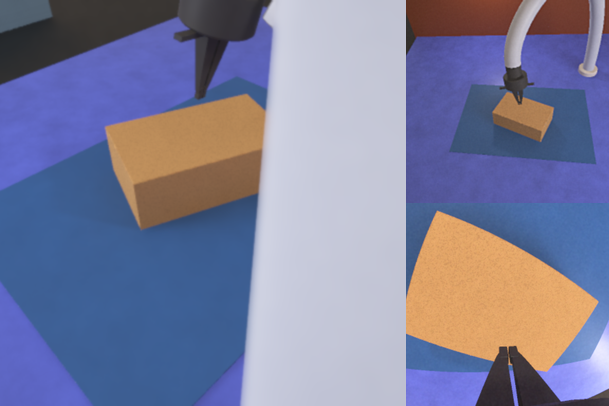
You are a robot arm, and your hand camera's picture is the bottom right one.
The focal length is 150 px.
the box at (x=491, y=297) depth from viewpoint (inches)	5.6
pixel (x=469, y=355) depth (inches)	10.2
depth at pixel (x=551, y=235) (inches)	7.9
pixel (x=575, y=391) distance from lens (inches)	17.0
lens-to-pixel (x=583, y=286) distance (inches)	9.9
pixel (x=486, y=218) distance from viewpoint (inches)	6.8
